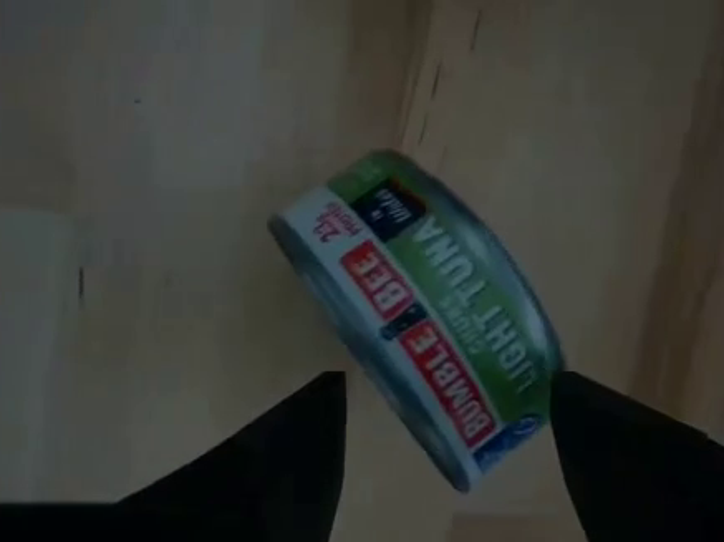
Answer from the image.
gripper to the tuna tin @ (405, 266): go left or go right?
left
